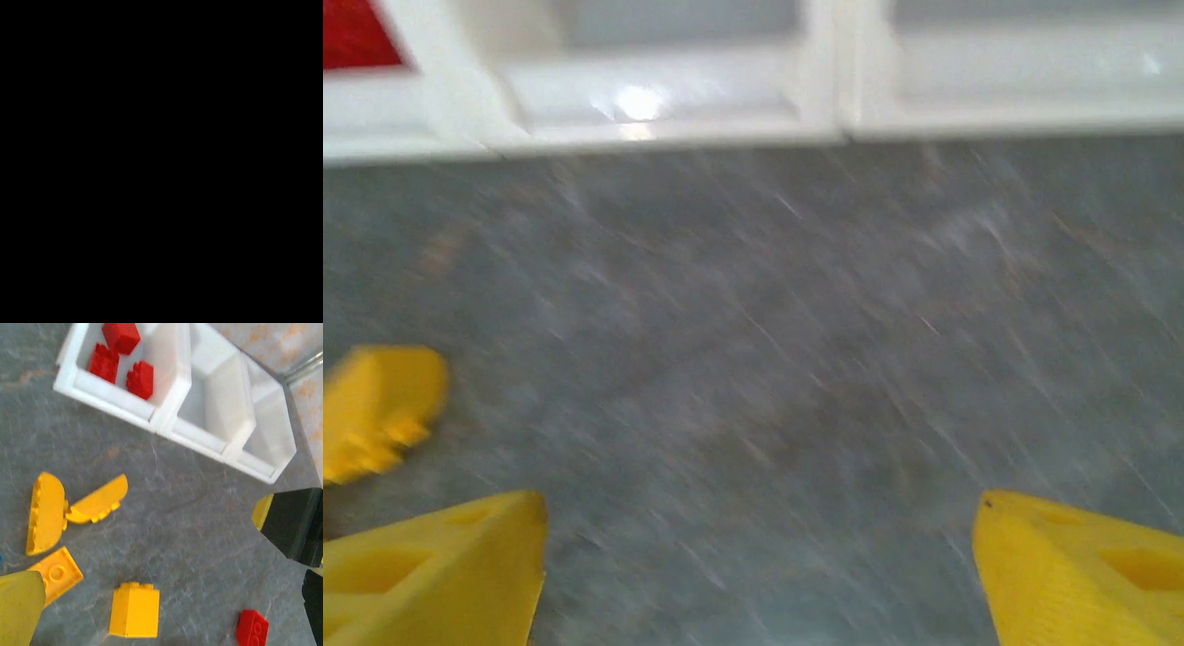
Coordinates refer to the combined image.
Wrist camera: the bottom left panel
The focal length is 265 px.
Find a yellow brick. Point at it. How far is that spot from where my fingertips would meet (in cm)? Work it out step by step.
Where the fingertips would meet: at (171, 583), depth ≈ 9.4 cm
Yellow brick: at (135, 610), depth ≈ 22.5 cm
Forward = object depth - fingertip depth = 22.5 - 9.4 = 13.1 cm
Right of the fingertips ≈ -3.0 cm
Down from the fingertips ≈ 7.3 cm
Straight-line distance = √(forward² + right² + down²) = √(13.1² + (-3.0)² + 7.3²) = 15.3 cm
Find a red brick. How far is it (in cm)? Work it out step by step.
Position in the image: (252, 629)
Edge pixels: (236, 627), (268, 627)
Apparent size = 268 - 236 = 32 px
True size ≈ 4.1 cm
Distance from the camera = focal length · true size / apparent size = 265 · 4.1 / 32 = 34.0 cm
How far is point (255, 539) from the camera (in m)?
0.41
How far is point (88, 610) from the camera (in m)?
0.23
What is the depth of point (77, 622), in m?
0.22
